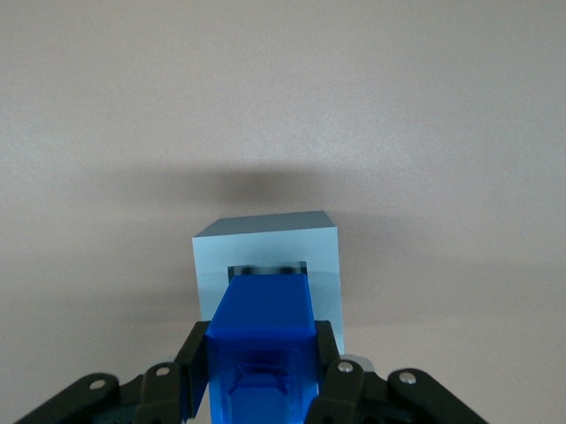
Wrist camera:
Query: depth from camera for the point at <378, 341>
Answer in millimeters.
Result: 300mm
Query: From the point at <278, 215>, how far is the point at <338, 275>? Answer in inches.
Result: 3.2in
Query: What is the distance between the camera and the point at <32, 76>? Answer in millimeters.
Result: 275mm
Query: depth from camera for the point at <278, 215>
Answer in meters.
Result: 0.274m
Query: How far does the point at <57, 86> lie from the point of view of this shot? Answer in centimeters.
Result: 27.5cm
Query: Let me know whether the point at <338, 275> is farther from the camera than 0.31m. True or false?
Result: false
